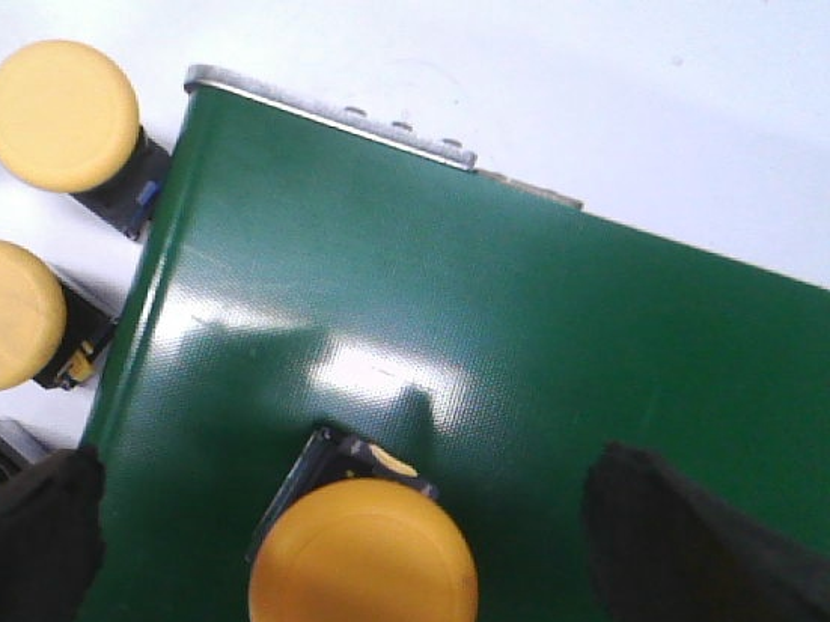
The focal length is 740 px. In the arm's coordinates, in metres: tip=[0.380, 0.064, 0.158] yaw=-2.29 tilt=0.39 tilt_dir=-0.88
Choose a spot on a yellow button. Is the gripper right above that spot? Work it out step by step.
Yellow button: pixel (363, 595)
Going straight down, the gripper lands at: (335, 510)
Gap right in the picture ~ 0.005 m
Gap up in the picture ~ -0.014 m
Picture right, in the arm's axes = (cos(yaw), sin(yaw)) = (cos(-2.29), sin(-2.29)) = (-0.659, -0.752)
Picture up, in the arm's axes = (-sin(yaw), cos(yaw)) = (0.752, -0.659)
Move = gap right * picture right + gap up * picture up = 0.005 * (-0.659, -0.752) + (-0.014) * (0.752, -0.659) = (-0.014, 0.005) m
Goal = tip + move = (0.380, 0.064) + (-0.014, 0.005) = (0.366, 0.069) m
Distance to move = sqrt((-0.014)**2 + 0.005**2) = 0.015 m
Lined up (within 0.02 m)? 0.015 < 0.02, so yes
